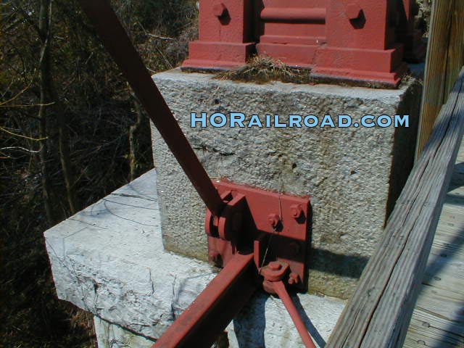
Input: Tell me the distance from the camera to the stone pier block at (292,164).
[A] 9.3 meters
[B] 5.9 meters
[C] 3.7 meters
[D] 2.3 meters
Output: D
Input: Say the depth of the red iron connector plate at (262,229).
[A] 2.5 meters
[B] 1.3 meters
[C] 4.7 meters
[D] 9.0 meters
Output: A
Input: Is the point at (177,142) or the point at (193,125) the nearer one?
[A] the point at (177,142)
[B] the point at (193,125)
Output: A
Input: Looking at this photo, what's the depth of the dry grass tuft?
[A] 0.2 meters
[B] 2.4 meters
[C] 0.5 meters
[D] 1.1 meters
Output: B
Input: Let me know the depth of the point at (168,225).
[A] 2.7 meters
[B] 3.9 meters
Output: A
